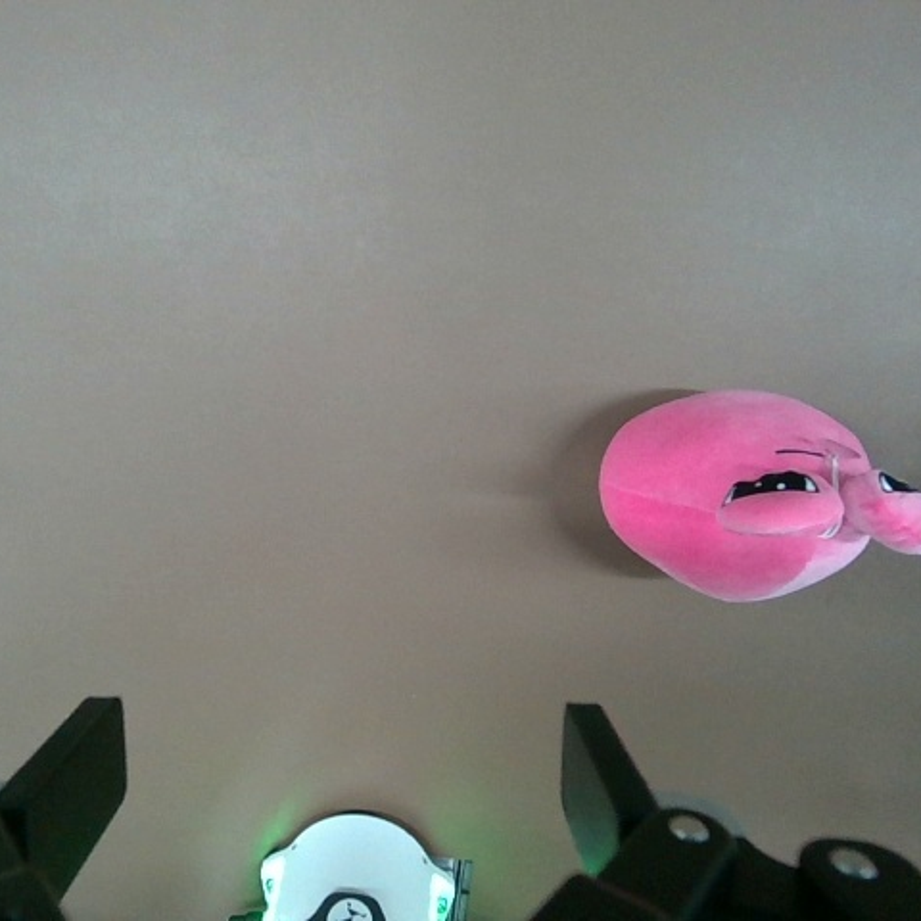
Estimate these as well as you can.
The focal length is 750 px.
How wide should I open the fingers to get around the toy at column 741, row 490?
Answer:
6.5 inches
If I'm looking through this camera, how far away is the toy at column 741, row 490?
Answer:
17.1 inches
